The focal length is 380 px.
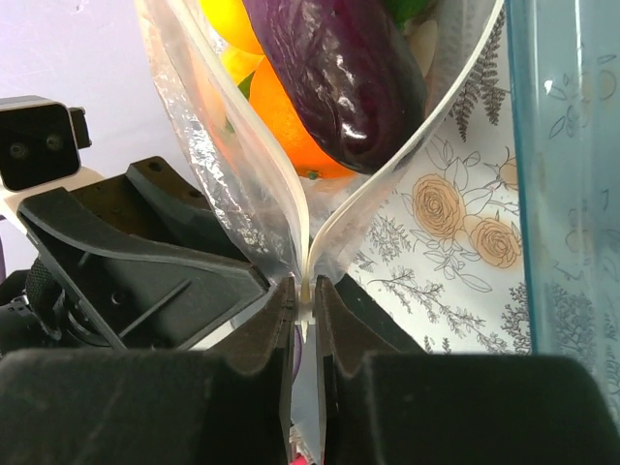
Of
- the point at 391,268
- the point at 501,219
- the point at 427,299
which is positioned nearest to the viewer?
the point at 501,219

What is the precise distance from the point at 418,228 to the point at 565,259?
0.295 feet

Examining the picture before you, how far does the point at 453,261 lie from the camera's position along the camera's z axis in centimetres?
22.5

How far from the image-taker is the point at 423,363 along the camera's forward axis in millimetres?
33

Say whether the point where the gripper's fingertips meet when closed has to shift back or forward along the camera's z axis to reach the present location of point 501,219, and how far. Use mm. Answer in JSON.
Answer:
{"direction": "forward", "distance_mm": 38}

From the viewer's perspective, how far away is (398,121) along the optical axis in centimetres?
13.5

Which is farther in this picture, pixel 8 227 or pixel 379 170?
pixel 8 227

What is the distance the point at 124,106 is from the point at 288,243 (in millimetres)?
532

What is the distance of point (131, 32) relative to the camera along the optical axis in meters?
0.519

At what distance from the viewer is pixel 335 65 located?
0.133 m

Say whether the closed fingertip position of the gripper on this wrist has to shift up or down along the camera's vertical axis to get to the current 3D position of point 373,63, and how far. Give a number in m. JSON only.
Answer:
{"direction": "up", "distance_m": 0.078}

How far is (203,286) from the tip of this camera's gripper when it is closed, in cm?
4.5

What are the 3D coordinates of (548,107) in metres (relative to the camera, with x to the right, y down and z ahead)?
(0.096, -0.052, 0.152)

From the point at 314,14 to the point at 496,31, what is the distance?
0.084 m

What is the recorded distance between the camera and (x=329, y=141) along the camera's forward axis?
14.5 centimetres

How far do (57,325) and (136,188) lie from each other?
0.344 feet

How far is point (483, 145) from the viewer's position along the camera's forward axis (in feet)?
0.602

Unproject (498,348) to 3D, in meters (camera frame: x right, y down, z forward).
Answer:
(0.107, 0.064, 0.215)

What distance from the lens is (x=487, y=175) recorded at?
0.612 ft

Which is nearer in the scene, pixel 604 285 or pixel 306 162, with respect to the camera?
pixel 604 285

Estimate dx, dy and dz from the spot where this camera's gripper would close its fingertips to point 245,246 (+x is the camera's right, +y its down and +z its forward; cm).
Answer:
(-2.8, -1.5, 2.2)

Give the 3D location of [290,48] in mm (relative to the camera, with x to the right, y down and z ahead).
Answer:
(-8, -70, 141)

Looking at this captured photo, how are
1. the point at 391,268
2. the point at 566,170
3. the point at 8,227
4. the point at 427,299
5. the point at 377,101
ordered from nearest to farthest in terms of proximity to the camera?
the point at 377,101 < the point at 566,170 < the point at 427,299 < the point at 391,268 < the point at 8,227

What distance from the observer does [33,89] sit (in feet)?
1.644

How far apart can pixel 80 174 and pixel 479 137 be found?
0.725ft

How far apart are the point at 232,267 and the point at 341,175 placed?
78 millimetres
